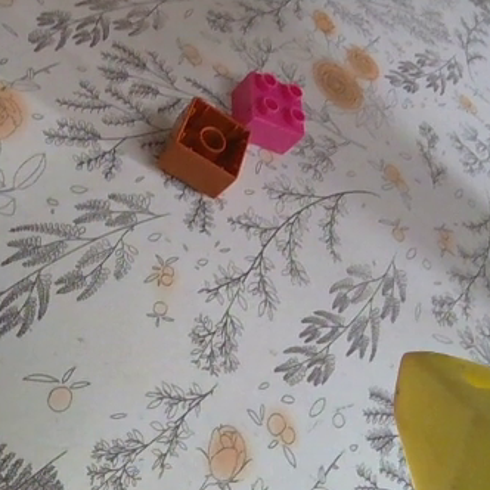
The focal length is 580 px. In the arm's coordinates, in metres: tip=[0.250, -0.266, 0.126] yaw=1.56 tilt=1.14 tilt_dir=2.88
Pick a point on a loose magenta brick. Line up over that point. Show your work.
Loose magenta brick: at (270, 109)
Going straight down, the gripper lands at: (22, 479)
Offset right in the picture ≈ 0.089 m
Offset up in the picture ≈ 0.162 m
Picture right, in the arm's axes = (cos(yaw), sin(yaw)) = (cos(1.56), sin(1.56)) = (0.011, 1.000)
Picture up, in the arm's axes = (-sin(yaw), cos(yaw)) = (-1.000, 0.011)
Move = offset right × picture right + offset up × picture up = 0.089 × (0.011, 1.000) + 0.162 × (-1.000, 0.011) = (-0.161, 0.091) m
Goal = tip + move = (0.250, -0.266) + (-0.161, 0.091) = (0.089, -0.175) m
Length of the move = √((-0.161)² + 0.091²) = 0.185 m
Lined up to begin with (within 0.02 m)? 0.185 ≥ 0.02, so no
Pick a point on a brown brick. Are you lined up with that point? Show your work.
Brown brick: at (205, 145)
Going straight down, the gripper lands at: (22, 479)
Offset right in the picture ≈ 0.054 m
Offset up in the picture ≈ 0.129 m
Picture right, in the arm's axes = (cos(yaw), sin(yaw)) = (cos(1.56), sin(1.56)) = (0.011, 1.000)
Picture up, in the arm's axes = (-sin(yaw), cos(yaw)) = (-1.000, 0.011)
Move = offset right × picture right + offset up × picture up = 0.054 × (0.011, 1.000) + 0.129 × (-1.000, 0.011) = (-0.128, 0.055) m
Goal = tip + move = (0.250, -0.266) + (-0.128, 0.055) = (0.122, -0.211) m
Length of the move = √((-0.128)² + 0.055²) = 0.139 m
Lined up (within 0.02 m)? 0.139 ≥ 0.02, so no
